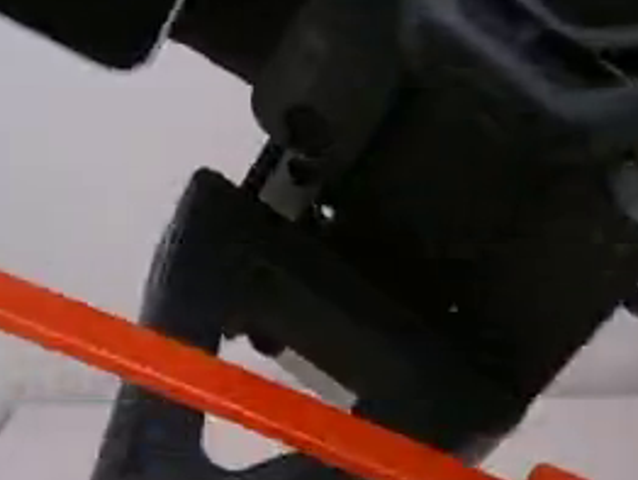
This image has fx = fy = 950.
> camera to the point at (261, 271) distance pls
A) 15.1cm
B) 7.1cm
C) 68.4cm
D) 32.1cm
A) 15.1cm
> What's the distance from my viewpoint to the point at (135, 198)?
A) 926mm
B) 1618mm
A) 926mm
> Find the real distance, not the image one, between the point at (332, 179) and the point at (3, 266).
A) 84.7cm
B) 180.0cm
A) 84.7cm
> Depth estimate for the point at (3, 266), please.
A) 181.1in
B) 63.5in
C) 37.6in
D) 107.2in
C) 37.6in
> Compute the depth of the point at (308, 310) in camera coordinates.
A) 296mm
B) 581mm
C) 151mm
C) 151mm
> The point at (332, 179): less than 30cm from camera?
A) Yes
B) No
A) Yes
